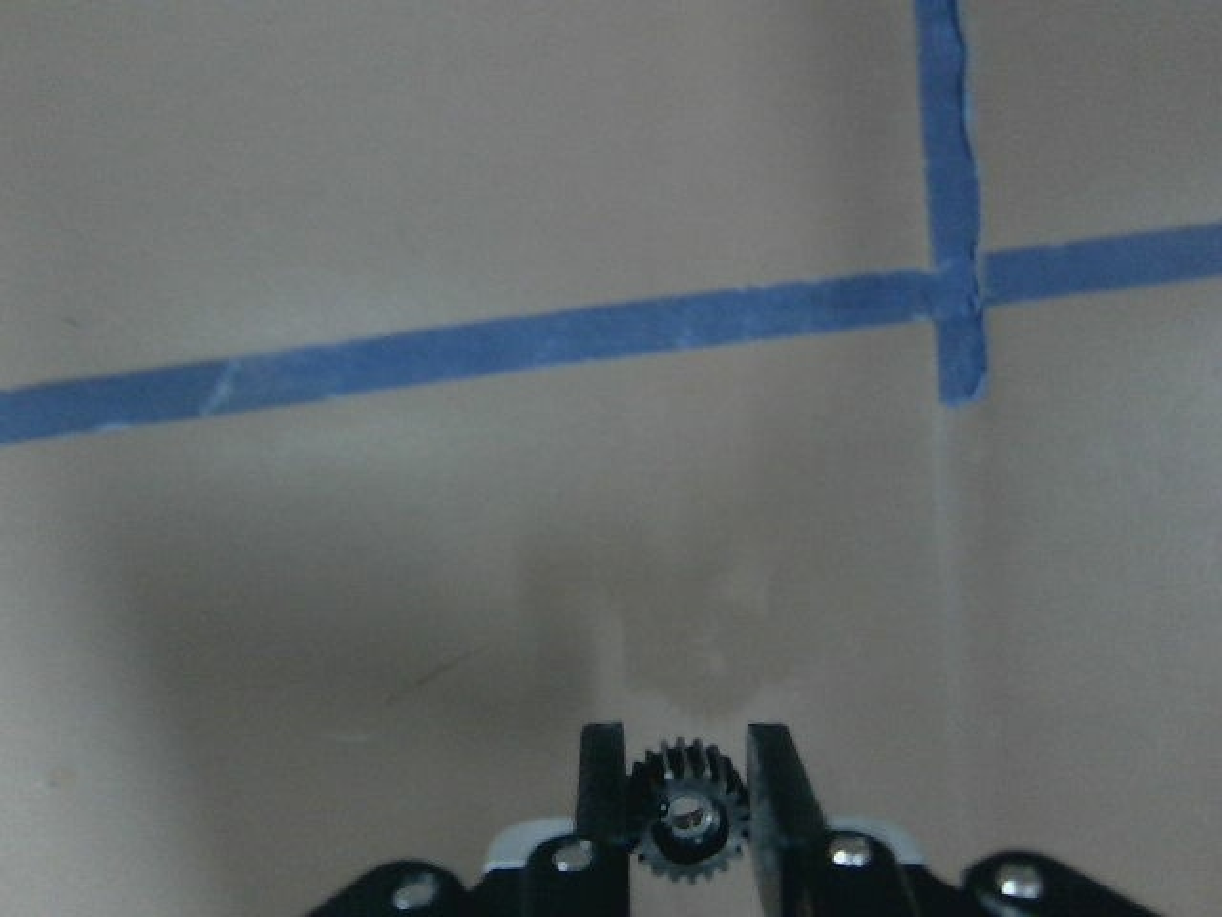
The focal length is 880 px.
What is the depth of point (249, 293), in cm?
17.8
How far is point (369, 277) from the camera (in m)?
0.178
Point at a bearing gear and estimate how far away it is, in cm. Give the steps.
Pixel: (684, 791)
Endpoints: (688, 746), (688, 879)
Size in pixels = 879 − 746 = 133 px
Actual size ≈ 2.3 cm
Distance = focal length × actual size ÷ size in pixels = 880 × 2.3 ÷ 133 = 15.2 cm
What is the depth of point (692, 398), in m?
0.182
